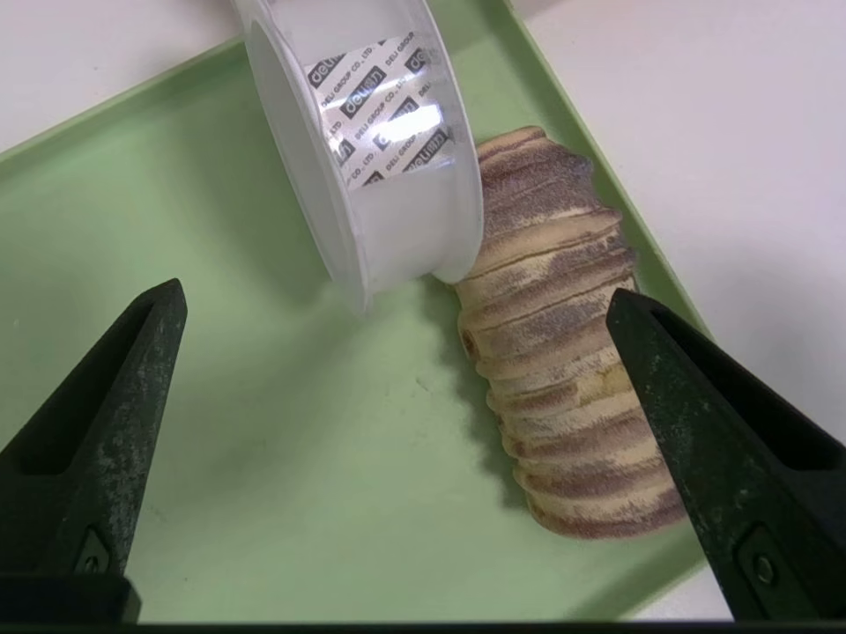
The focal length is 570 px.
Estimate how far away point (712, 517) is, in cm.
8.8
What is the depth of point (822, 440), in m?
0.078
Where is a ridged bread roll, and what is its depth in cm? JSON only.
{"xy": [553, 352], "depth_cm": 18.9}
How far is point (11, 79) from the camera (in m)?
0.227
